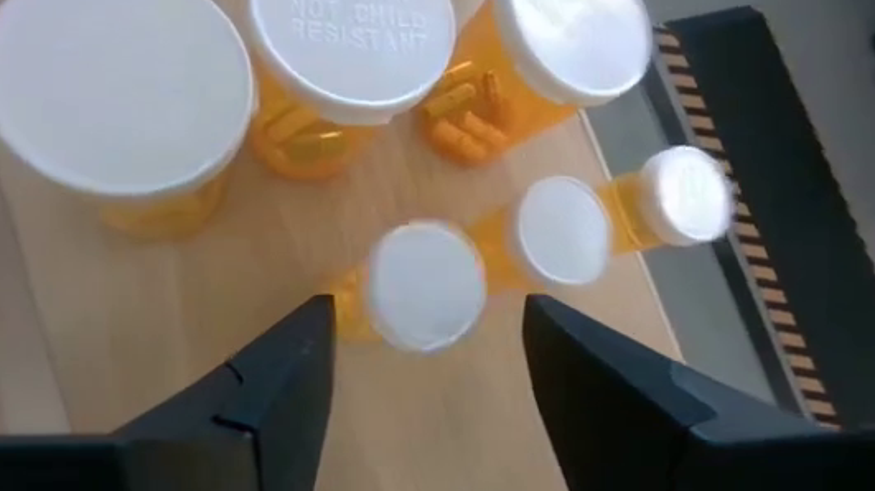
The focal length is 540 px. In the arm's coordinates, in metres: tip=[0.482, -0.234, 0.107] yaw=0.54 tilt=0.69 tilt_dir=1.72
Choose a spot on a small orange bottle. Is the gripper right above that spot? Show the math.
Small orange bottle: pixel (425, 282)
Spot straight below the gripper: (446, 331)
Offset right in the image ≈ -0.005 m
Offset up in the image ≈ 0.009 m
Image right, in the arm's axes = (cos(yaw), sin(yaw)) = (cos(0.54), sin(0.54)) = (0.858, 0.514)
Image up, in the arm's axes = (-sin(yaw), cos(yaw)) = (-0.514, 0.858)
Move = offset right × image right + offset up × image up = -0.005 × (0.858, 0.514) + 0.009 × (-0.514, 0.858) = (-0.009, 0.005) m
Goal = tip + move = (0.482, -0.234) + (-0.009, 0.005) = (0.473, -0.229) m
Length of the move = √((-0.009)² + 0.005²) = 0.010 m
Lined up (within 0.02 m)? 0.010 < 0.02, so yes
